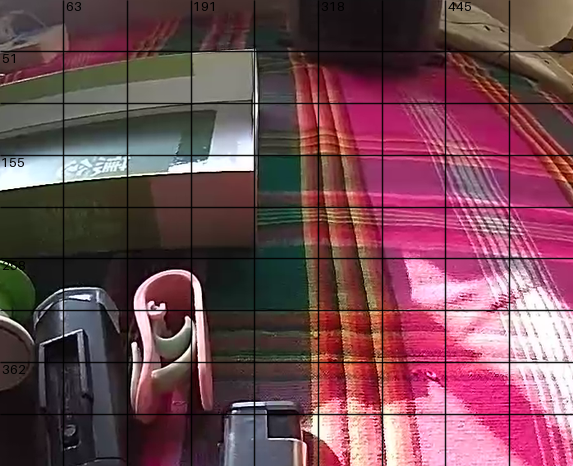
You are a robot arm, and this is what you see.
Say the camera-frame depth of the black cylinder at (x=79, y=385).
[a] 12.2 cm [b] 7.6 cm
a

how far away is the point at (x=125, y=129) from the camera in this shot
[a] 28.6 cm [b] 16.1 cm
a

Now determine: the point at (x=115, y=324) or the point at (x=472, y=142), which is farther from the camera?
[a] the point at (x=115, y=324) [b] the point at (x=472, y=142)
b

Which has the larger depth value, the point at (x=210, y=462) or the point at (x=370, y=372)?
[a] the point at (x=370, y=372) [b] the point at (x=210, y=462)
a

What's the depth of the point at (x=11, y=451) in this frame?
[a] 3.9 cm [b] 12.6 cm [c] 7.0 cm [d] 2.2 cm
b

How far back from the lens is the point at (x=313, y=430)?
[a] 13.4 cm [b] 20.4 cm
a

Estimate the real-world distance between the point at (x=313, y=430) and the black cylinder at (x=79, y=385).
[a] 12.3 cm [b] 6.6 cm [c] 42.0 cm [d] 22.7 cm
b

